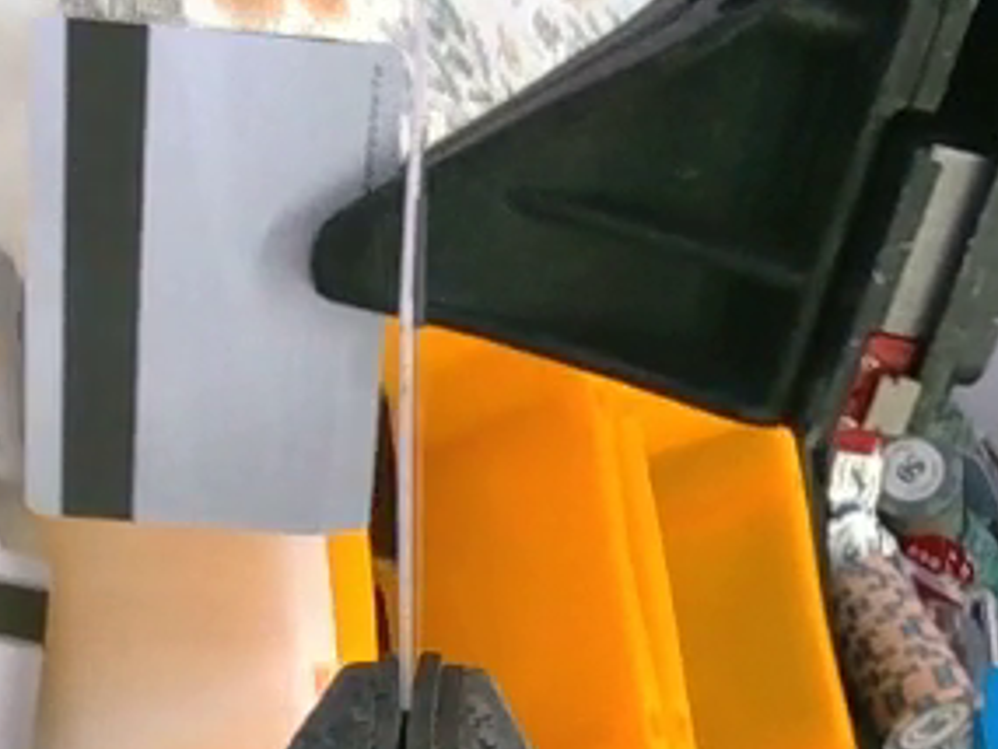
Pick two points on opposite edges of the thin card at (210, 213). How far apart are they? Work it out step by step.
Physical span ≈ 8.2 cm
Opposite edges: (184, 524), (226, 33)
Apparent span = sqrt((226 - 184)^2 + (524 - 33)^2) = 493 px
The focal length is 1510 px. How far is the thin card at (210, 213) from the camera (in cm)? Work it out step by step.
Depth = focal length * physical span / apparent span = 1510 * 8.2 / 493 = 25.1 cm
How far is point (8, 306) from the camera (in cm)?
33.5
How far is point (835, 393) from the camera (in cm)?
23.1
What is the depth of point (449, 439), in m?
0.429
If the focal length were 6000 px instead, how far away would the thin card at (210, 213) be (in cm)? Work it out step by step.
Depth = focal length * physical span / apparent span = 6000 * 8.2 / 493 = 99.8 cm
